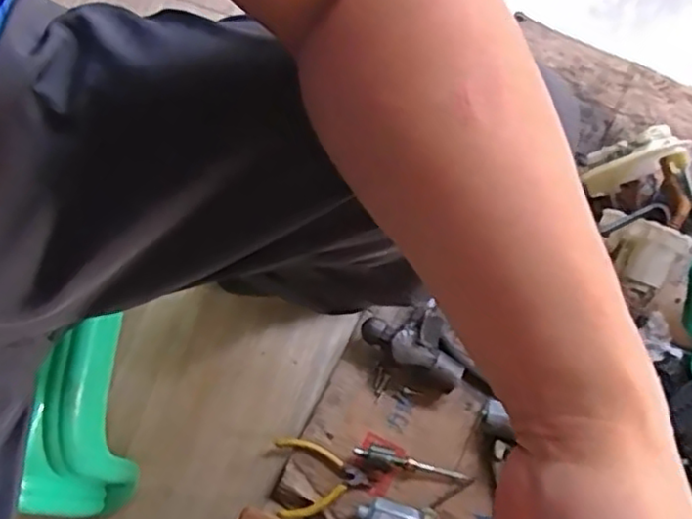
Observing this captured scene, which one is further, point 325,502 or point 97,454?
point 325,502

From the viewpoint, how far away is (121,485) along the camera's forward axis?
0.704 meters

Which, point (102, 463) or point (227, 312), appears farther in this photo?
point (227, 312)

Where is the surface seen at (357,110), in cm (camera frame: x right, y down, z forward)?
(0.4, -6.4, 28.9)

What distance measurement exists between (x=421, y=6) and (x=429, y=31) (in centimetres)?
1.1

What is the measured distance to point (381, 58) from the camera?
280 millimetres

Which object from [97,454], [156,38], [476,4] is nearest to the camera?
[476,4]

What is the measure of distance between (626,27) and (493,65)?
0.867 meters

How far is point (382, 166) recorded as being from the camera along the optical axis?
279 mm

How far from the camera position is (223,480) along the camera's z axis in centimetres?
73.8

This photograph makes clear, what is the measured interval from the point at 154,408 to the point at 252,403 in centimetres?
11.4

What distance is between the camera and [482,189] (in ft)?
0.832

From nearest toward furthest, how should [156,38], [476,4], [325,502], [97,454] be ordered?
[476,4] → [156,38] → [97,454] → [325,502]

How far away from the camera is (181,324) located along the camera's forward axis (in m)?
0.780

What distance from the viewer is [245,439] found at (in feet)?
2.398

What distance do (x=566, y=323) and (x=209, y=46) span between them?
0.265m

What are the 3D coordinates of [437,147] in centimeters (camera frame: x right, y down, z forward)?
(3.5, -4.4, 26.3)

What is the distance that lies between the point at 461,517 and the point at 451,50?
1.933 ft

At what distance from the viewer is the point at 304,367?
2.510ft

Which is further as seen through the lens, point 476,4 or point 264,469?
point 264,469

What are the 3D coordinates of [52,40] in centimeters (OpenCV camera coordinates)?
(-18.7, -14.0, 41.1)

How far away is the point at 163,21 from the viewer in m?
0.413

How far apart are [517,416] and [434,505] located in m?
0.525
